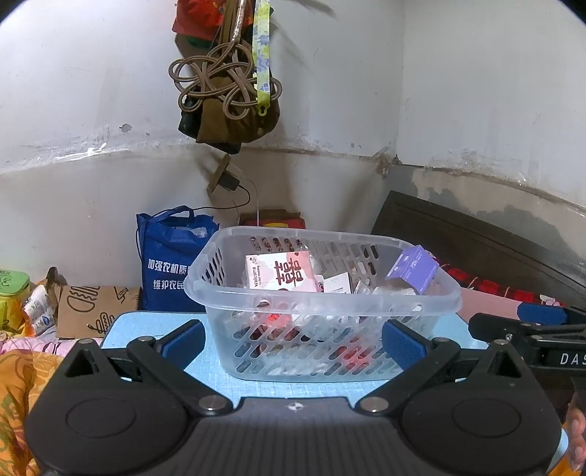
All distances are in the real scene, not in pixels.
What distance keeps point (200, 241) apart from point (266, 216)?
320 mm

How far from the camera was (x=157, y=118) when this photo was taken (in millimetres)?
704

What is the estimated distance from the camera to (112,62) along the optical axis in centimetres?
54.1

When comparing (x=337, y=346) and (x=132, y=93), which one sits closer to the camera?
(x=337, y=346)

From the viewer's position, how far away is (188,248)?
30.55 inches

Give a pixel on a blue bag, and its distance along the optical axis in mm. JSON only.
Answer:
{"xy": [172, 264], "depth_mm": 769}

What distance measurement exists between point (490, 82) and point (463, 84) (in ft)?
0.452

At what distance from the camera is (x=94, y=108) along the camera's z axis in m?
0.579

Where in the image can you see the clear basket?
(322, 304)

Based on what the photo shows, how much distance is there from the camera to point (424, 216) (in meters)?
1.090

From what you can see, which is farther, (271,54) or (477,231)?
(477,231)

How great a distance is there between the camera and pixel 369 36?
91.3cm

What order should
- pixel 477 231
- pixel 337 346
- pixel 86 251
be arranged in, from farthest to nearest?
pixel 477 231 > pixel 86 251 > pixel 337 346

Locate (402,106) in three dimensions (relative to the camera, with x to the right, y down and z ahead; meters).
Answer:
(0.560, -0.758, 1.134)

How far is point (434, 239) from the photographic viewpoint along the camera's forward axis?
3.389 ft

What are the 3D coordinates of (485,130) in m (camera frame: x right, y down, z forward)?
(0.784, -0.516, 0.801)

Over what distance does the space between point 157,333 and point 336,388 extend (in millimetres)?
249

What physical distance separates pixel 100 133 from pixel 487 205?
139.4 cm

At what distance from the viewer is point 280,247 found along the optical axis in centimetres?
40.1
